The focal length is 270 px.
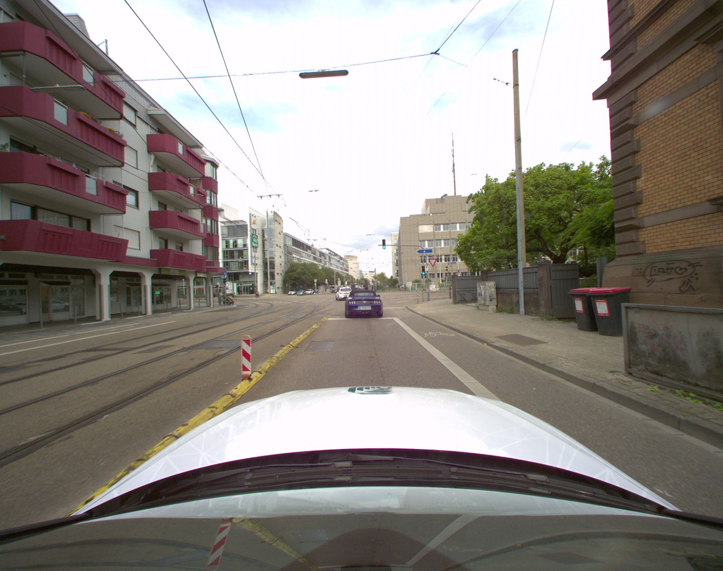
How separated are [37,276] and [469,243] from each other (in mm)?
27484

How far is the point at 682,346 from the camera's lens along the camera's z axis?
3.20 m

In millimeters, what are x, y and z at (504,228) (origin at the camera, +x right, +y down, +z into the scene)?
(10220, -4043, 20107)

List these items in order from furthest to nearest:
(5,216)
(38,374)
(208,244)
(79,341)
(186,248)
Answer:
(208,244) > (186,248) > (5,216) > (79,341) > (38,374)

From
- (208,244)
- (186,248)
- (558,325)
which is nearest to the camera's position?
(558,325)

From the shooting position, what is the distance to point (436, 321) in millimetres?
11373

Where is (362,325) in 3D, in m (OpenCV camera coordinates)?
(-0.15, 1.62, 10.76)

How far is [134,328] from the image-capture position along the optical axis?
12.6 m

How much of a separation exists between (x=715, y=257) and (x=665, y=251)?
0.94 meters

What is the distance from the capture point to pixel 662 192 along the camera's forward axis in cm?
580

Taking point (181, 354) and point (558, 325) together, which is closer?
point (181, 354)

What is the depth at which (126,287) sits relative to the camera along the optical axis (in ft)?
71.9

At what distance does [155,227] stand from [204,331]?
13.8 meters

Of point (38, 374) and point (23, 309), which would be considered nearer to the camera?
point (38, 374)

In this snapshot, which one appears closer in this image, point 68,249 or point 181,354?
point 181,354

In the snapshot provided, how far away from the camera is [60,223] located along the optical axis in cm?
1400

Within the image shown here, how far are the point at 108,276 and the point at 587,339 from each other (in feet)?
74.8

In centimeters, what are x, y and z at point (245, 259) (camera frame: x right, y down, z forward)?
(-3443, -684, 7688)

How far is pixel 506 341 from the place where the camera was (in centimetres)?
670

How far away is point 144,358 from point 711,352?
31.7ft

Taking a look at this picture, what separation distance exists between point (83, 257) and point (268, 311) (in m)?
9.86

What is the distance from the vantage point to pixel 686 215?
5372 millimetres

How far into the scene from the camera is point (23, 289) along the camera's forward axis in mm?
15015
